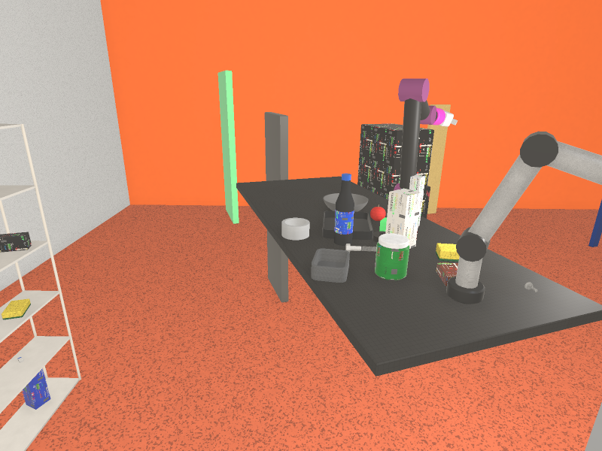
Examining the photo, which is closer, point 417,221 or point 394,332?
point 394,332

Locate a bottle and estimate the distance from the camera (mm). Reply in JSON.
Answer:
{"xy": [344, 213], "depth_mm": 1209}

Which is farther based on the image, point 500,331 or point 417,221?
point 417,221

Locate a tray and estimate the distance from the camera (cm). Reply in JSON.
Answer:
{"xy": [330, 261], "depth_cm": 112.1}

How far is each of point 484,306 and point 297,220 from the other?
0.67m

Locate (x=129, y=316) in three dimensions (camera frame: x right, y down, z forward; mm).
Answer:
(-1110, 593, 2465)

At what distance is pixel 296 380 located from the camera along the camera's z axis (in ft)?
6.36

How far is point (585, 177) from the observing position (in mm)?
738

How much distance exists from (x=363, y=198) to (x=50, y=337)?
163.1cm

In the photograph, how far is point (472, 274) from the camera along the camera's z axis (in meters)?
0.90

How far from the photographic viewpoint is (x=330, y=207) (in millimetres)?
1551

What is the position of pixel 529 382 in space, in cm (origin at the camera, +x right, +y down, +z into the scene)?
(116.9, 80.3, 194.6)

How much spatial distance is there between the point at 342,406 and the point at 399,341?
1.18m

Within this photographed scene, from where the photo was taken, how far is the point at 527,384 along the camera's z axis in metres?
1.93

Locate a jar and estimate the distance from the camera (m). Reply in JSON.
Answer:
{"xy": [392, 256], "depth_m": 0.991}

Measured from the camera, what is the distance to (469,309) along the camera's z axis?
2.918 feet

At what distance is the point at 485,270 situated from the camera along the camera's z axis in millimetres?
1081

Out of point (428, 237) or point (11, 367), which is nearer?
point (428, 237)

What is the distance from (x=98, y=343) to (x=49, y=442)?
2.176 ft

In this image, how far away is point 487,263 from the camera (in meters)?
1.13
